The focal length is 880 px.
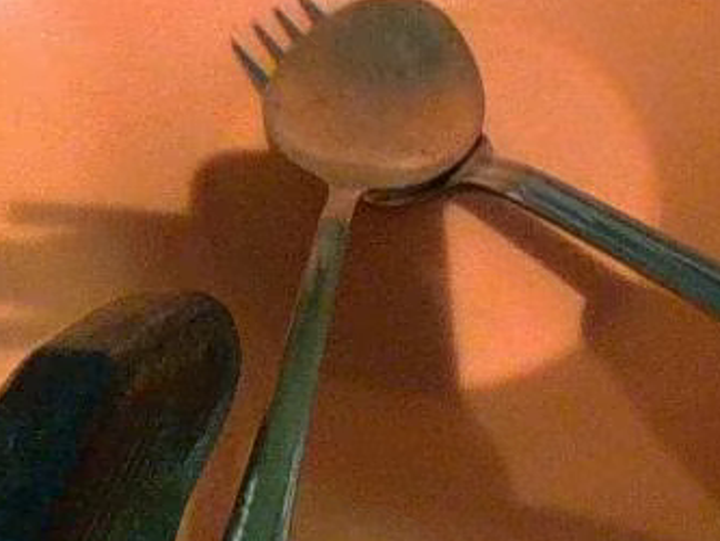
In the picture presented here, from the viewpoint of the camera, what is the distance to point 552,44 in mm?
185

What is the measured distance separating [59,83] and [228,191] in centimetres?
3.5

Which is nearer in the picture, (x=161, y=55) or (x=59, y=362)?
(x=59, y=362)

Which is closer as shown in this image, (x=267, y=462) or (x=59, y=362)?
(x=59, y=362)

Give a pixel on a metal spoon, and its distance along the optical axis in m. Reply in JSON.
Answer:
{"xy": [372, 91], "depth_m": 0.174}

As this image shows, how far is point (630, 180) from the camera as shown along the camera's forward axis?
0.169 m

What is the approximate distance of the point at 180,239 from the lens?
157 mm

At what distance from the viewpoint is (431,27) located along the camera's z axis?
0.184 metres

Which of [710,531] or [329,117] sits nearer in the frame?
[710,531]

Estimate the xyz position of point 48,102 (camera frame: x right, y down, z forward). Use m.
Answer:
(-0.053, -0.029, 0.155)

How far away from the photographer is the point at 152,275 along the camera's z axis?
15.0 centimetres

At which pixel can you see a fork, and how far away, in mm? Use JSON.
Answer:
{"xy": [621, 239], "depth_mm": 140}

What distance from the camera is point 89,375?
7.5 centimetres

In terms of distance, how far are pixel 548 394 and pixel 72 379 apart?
8.6 cm

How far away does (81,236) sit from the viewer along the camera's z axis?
147 millimetres

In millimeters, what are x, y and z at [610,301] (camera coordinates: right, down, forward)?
(43, 5, 148)

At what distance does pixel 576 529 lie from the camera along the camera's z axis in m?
0.108

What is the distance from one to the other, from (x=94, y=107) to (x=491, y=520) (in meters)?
0.101

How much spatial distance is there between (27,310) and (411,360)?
6.1cm
